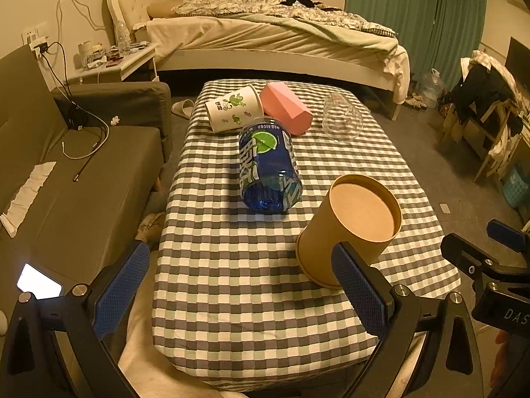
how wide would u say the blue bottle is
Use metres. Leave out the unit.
0.062
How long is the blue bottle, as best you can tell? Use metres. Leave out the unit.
0.116
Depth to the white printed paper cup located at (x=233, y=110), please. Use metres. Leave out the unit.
0.336
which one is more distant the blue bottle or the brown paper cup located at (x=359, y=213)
blue bottle
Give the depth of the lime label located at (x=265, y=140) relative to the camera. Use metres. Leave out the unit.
0.258
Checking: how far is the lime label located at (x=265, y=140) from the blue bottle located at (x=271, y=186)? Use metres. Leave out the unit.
0.058
